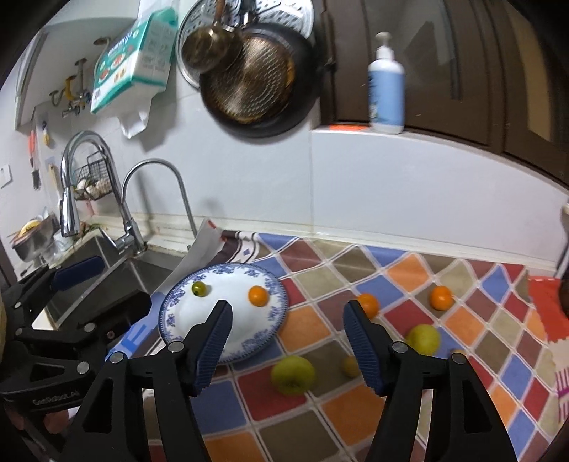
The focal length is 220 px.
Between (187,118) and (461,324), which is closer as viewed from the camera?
(461,324)

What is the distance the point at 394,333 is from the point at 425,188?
0.25 m

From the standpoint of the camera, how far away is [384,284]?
368mm

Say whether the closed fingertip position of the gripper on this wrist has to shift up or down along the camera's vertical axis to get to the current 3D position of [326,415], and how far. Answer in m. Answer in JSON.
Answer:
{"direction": "down", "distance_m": 0.161}

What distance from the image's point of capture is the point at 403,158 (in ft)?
1.02

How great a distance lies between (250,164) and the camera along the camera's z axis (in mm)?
410

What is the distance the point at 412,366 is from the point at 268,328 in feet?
0.85

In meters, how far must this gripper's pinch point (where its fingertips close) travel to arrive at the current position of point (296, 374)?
0.13

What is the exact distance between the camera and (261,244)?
1.531 ft

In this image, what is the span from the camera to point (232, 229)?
49.4cm

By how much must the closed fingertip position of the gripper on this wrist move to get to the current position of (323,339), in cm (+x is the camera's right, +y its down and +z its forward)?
(5.0, 9.9, 15.8)

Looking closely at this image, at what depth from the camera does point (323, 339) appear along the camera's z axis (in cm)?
28.8

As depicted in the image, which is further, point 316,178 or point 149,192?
point 149,192

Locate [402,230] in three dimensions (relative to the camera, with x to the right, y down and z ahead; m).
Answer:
(0.221, -0.027, 0.382)

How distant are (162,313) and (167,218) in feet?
1.14

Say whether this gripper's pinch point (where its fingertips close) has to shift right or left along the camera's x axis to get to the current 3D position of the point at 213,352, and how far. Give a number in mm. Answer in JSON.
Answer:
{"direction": "left", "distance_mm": 33}

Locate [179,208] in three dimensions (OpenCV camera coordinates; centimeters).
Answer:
(-29.5, -9.8, 54.1)

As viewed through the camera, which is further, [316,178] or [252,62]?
[316,178]

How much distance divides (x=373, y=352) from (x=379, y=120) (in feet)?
1.18

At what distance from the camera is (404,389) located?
51 mm

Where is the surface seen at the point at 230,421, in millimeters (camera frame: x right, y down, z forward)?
(-67, 208, 189)

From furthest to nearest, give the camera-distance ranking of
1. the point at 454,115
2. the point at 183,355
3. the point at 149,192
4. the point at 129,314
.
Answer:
the point at 149,192
the point at 454,115
the point at 129,314
the point at 183,355

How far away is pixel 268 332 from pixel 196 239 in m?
0.24

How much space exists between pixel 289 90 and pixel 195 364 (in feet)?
1.14

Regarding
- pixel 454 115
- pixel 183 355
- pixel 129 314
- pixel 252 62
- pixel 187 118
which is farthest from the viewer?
pixel 187 118

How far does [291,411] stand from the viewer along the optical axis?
7.92 inches

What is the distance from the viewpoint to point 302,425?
18.6 cm
